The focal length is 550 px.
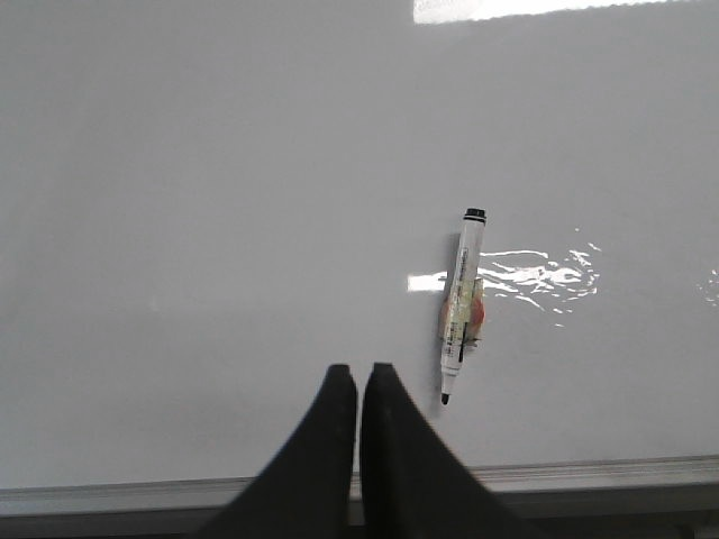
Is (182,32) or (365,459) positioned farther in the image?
(182,32)

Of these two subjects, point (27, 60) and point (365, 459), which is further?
point (27, 60)

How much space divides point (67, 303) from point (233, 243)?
5.05 inches

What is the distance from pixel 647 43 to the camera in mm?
427

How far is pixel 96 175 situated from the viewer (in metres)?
0.425

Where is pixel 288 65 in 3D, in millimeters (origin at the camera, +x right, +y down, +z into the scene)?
(-56, -142, 436)

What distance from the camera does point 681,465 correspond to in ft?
1.282

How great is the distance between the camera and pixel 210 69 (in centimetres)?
43.8

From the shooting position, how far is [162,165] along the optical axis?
0.424 meters

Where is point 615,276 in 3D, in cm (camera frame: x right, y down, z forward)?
(18.5, 2.2, 40.4)

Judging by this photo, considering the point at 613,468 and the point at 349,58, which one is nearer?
the point at 613,468

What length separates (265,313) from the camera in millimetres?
407

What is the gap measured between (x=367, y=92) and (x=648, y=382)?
0.295 m

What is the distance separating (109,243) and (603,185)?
0.370 m

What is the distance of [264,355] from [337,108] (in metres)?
0.195

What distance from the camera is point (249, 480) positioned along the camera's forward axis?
395 millimetres

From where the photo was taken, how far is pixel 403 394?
0.317ft

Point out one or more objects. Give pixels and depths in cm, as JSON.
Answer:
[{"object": "whiteboard", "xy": [226, 202], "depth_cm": 41.9}, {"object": "marker", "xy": [461, 304], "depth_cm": 37.8}]
